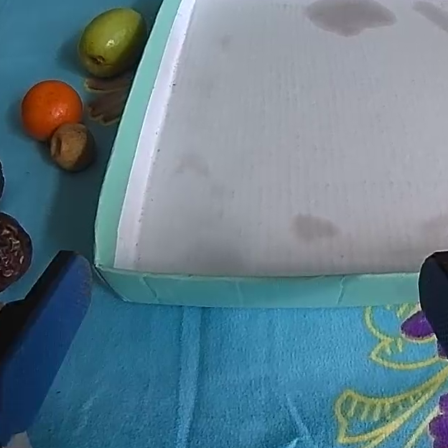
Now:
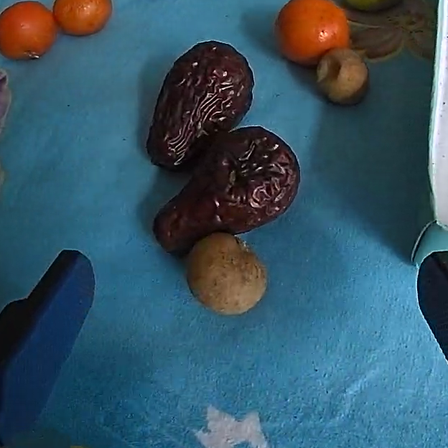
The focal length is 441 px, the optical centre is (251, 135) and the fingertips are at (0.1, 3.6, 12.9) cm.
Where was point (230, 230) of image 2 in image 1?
out of view
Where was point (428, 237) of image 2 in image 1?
[100, 277]
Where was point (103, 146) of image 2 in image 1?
out of view
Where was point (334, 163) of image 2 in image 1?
[64, 223]
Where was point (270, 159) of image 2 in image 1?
out of view
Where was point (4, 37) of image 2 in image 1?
out of view
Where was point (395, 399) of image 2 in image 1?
[120, 411]
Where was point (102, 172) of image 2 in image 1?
out of view
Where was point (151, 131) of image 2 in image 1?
out of view
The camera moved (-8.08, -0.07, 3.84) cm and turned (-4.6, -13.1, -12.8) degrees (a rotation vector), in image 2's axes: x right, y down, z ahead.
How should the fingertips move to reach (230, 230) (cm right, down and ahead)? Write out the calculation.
In image 1: out of view, so can't triangulate
Depth by eye: about 14.7 cm
Right of the camera = (x - centre x) * depth / focal length = (230 - 251) * 14.7 / 441 = -0.7 cm
Down from the camera = (y - centre y) * depth / focal length = (230 - 135) * 14.7 / 441 = 3.2 cm
Offset = (right, down, depth) - fingertips = (-0.7, 3.2, 14.7) - (0.1, 3.6, 12.9) = (-0.8, -0.4, 1.8) cm
Between the fingers? no
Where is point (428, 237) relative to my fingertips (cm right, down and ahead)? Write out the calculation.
In image 1: (100, 277)
Lens distortion: too large to triangulate
Depth by eye: about 12.2 cm
Right of the camera: about 5.3 cm
Down from the camera: about 3.0 cm
Offset = (right, down, depth) - fingertips = (5.3, 3.0, 12.2) - (0.1, 3.6, 12.9) = (5.2, -0.6, -0.7) cm
Between the fingers? no
